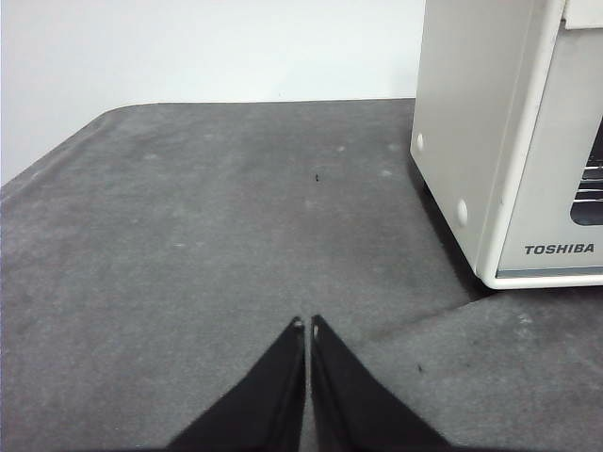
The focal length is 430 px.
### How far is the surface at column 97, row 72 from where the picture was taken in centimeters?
approx. 66.6 centimeters

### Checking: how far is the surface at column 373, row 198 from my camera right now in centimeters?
approx. 42.1 centimeters

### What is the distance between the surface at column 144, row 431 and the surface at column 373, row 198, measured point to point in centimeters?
approx. 28.2 centimeters

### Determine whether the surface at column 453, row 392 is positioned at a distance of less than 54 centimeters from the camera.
yes

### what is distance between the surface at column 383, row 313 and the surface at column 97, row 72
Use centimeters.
approx. 61.1 centimeters

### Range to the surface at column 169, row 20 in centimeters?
approx. 62.8 centimeters

